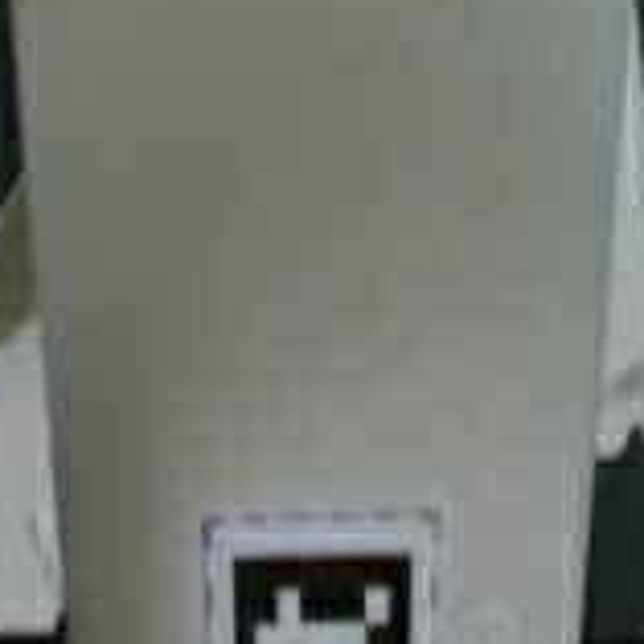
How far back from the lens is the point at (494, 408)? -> Relative to the camera, the point at (494, 408) sits at a depth of 64 mm.
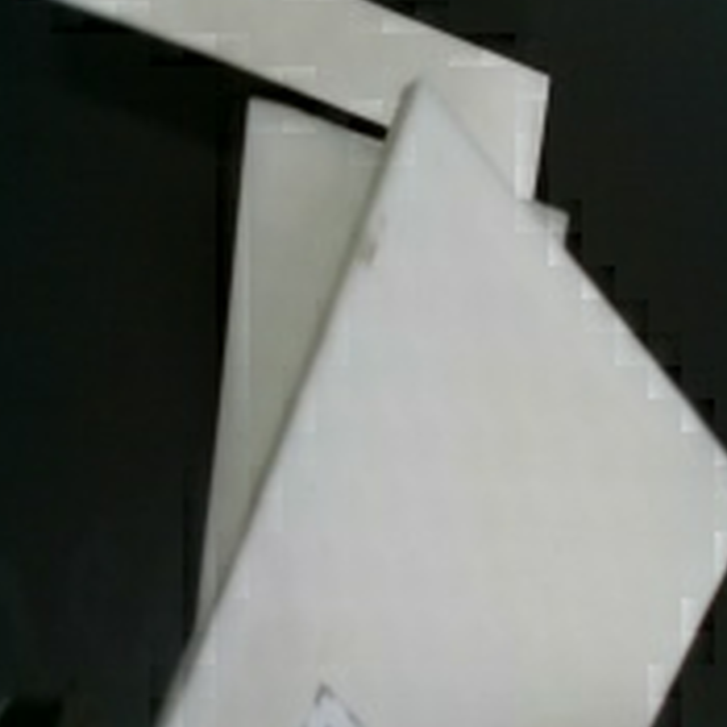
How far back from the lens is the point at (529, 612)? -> Relative to the camera, the point at (529, 612) sits at a depth of 92 mm.
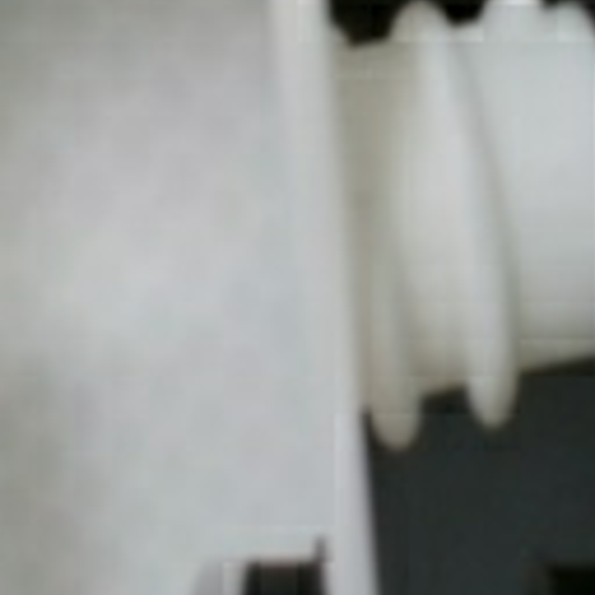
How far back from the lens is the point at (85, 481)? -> Relative to the camera, the point at (85, 481) sits at a depth of 106 mm.
